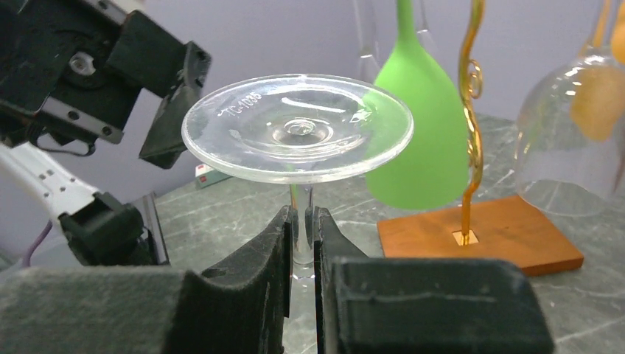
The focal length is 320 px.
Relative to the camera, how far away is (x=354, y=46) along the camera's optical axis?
2.957ft

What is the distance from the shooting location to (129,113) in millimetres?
223

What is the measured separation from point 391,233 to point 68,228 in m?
0.421

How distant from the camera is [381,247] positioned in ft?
1.445

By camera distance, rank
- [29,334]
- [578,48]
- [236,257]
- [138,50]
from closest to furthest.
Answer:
1. [29,334]
2. [236,257]
3. [138,50]
4. [578,48]

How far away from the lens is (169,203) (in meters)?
0.700

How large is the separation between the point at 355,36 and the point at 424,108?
765 millimetres

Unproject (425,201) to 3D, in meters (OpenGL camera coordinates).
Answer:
(0.079, -0.019, -0.236)

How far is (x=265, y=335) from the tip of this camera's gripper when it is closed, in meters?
0.080

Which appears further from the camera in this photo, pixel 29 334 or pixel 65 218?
pixel 65 218

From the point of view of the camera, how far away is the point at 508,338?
0.030 metres

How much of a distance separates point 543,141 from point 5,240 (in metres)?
0.884

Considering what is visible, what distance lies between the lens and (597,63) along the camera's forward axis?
19.1cm

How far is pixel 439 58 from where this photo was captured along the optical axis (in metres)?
0.761

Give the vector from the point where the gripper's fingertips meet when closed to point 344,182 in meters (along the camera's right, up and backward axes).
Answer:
(0.056, 0.005, -0.460)

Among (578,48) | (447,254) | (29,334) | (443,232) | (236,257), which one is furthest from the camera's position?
(578,48)

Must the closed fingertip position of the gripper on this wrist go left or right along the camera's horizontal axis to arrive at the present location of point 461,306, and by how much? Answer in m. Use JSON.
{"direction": "right", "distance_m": 0.020}

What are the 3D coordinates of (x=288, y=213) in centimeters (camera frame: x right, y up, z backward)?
(-1.2, -1.6, -13.3)

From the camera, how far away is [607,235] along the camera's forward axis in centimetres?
38.6

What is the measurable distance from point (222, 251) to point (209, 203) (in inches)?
6.40

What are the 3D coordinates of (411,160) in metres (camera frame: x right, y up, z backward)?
(0.064, 0.010, -0.221)

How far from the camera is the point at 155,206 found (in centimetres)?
70.5

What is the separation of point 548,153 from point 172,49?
0.278m

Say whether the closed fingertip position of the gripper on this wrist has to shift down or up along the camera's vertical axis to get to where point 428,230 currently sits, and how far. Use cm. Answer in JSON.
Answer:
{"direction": "down", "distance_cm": 5.6}

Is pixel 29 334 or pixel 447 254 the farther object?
pixel 447 254

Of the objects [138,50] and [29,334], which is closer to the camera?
[29,334]

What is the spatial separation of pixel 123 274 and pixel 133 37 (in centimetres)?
23.4
